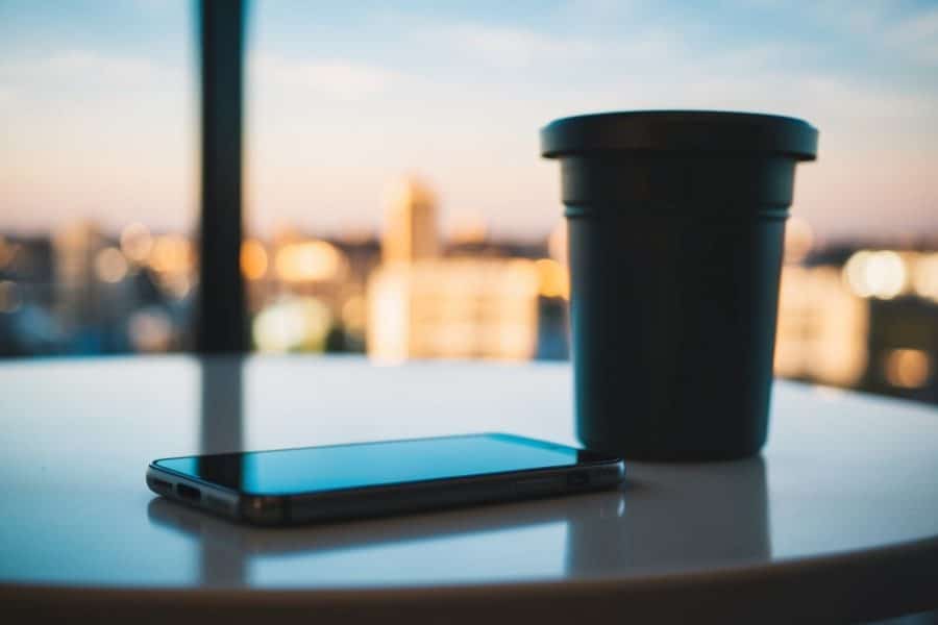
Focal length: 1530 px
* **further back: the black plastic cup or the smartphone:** black plastic cup
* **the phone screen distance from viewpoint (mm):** 455
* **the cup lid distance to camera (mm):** 493
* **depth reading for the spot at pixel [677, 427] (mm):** 505
